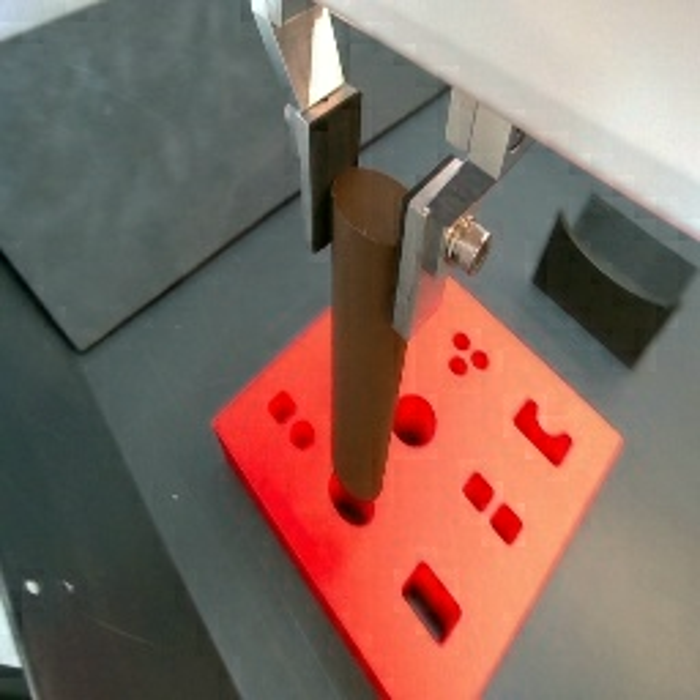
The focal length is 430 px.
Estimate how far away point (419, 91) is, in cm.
59.0
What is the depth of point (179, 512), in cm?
35.4
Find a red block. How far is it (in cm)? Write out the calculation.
Location: (496, 463)
Edges: (313, 590), (539, 364)
Size in pixels = √((539 - 313)² + (590 - 364)²) = 320 px
True size ≈ 22.8 cm
Distance from the camera = focal length · true size / size in pixels = 430 · 22.8 / 320 = 30.6 cm
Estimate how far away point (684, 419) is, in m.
0.393
